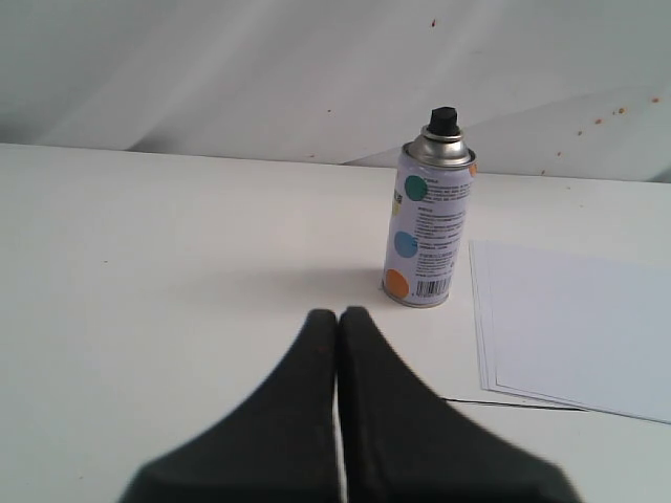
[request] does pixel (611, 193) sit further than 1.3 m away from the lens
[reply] no
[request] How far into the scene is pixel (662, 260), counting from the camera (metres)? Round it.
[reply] Maybe 0.53 m.
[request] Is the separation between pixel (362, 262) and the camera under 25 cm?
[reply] no
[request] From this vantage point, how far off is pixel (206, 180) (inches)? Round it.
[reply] Maybe 25 in.
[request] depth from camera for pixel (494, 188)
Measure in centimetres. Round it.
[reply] Depth: 66 cm.
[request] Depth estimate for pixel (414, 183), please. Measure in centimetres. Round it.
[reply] Roughly 39 cm from the viewpoint.
